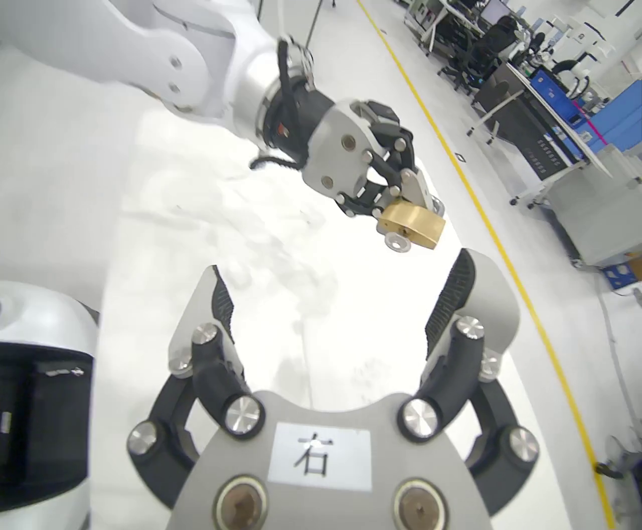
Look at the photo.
Query: Do you have the lock in sight?
Result: Yes.
Query: Estimate how far from the lens the spot at <120, 468> is. Give it in m. Digits only.
Result: 0.19
